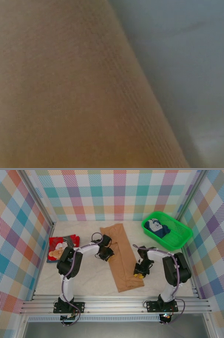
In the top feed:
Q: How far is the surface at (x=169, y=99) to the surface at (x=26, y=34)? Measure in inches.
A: Approximately 1.3 inches.
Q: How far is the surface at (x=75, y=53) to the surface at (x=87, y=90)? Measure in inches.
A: Approximately 0.4 inches.
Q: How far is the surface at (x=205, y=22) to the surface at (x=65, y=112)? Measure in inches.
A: Approximately 1.5 inches.
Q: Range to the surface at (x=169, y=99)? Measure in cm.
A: Looks like 6.4 centimeters.
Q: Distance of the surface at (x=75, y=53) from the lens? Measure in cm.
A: I'd estimate 6.3 centimeters.
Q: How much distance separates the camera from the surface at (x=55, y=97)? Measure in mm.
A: Roughly 70 millimeters.
